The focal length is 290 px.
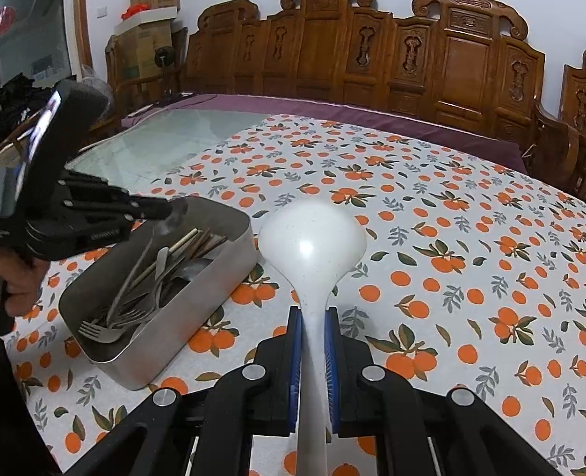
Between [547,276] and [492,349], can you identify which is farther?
[547,276]

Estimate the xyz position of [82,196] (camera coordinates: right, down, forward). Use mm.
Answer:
(-181, -36, 196)

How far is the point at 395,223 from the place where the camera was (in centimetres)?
36.0

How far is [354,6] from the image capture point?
40.19 inches

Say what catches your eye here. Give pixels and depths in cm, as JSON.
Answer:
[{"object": "spoon bowl", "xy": [177, 216], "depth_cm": 26.8}, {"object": "white plastic ladle", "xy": [312, 244], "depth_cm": 12.9}, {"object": "orange-patterned cloth", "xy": [478, 267], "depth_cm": 28.8}]

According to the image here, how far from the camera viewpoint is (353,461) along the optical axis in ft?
0.511

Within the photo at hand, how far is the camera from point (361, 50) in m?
1.107

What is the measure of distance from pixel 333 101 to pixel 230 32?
86.2 centimetres

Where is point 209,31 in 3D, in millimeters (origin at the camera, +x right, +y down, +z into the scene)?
(-579, -1370, 1493)

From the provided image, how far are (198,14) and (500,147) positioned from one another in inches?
79.74

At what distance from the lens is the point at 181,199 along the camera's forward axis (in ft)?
0.888

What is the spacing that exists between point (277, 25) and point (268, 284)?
1.554m

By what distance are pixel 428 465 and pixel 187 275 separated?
0.966ft

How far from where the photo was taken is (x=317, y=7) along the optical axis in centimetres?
110.8

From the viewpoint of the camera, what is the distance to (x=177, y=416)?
59mm

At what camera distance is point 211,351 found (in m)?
0.235

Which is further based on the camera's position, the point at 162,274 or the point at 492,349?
the point at 162,274

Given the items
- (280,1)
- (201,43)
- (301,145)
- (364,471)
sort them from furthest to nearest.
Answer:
(201,43) > (280,1) > (301,145) > (364,471)
